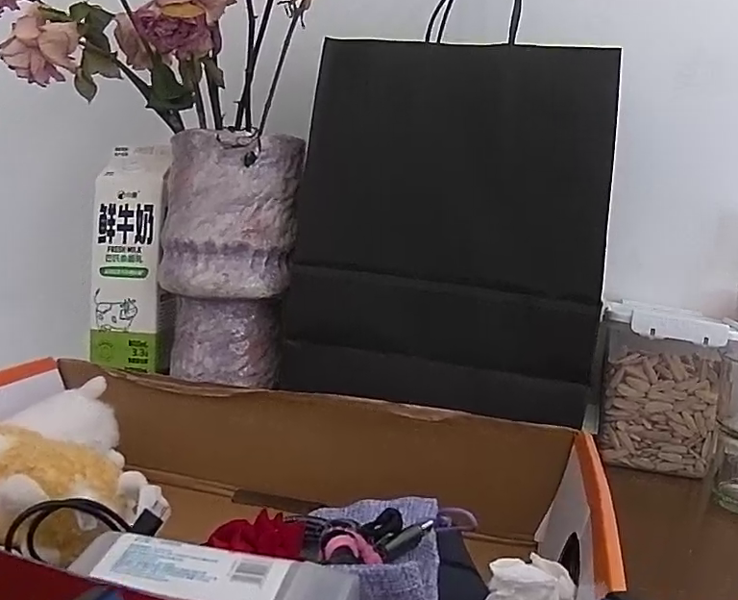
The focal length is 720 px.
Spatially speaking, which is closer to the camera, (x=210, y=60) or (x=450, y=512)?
(x=450, y=512)

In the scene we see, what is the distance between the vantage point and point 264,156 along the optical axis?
1.964 ft

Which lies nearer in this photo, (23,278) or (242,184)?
(242,184)

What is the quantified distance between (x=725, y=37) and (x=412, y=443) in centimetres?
48.5

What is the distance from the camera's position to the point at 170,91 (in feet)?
2.000

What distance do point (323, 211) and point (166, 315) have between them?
0.664 ft

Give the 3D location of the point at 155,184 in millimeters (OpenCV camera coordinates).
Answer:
(-201, -115, 655)

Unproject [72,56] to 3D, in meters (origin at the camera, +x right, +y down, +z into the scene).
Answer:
(-0.257, -0.225, 0.572)

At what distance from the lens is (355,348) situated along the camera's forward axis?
1.899 feet

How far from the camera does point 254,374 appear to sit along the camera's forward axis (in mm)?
640

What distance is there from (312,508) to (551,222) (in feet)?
0.911

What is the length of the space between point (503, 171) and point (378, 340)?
167 mm

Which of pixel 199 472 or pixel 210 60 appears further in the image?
pixel 210 60

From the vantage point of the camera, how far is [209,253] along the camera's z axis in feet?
1.979

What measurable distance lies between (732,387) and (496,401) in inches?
7.21

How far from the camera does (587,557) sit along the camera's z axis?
235 mm

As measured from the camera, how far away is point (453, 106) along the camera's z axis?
1.823 ft

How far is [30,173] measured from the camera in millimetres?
807

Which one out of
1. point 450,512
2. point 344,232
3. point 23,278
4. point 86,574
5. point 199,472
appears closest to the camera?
point 86,574

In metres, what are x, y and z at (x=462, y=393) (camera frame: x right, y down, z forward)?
(0.073, 0.073, 0.555)

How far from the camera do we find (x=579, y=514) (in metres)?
0.284

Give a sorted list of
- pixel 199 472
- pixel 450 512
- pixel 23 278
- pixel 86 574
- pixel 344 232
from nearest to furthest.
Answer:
pixel 86 574
pixel 450 512
pixel 199 472
pixel 344 232
pixel 23 278

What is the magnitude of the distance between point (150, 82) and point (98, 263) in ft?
0.599
